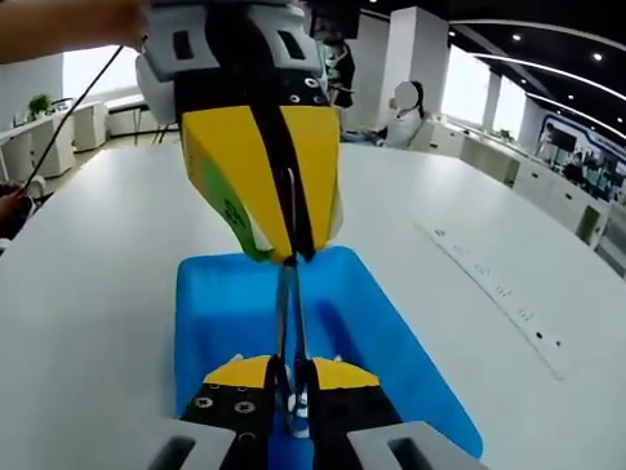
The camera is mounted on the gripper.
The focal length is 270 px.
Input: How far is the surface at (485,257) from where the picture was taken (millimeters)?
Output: About 318mm.
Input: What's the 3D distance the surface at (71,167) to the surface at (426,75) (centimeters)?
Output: About 488.0cm.
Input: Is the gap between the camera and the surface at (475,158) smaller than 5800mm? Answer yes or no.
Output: Yes.
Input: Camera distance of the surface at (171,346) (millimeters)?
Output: About 157mm.
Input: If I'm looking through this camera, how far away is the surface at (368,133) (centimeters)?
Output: About 206.7cm.
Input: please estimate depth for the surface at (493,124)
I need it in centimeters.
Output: About 447.8cm.
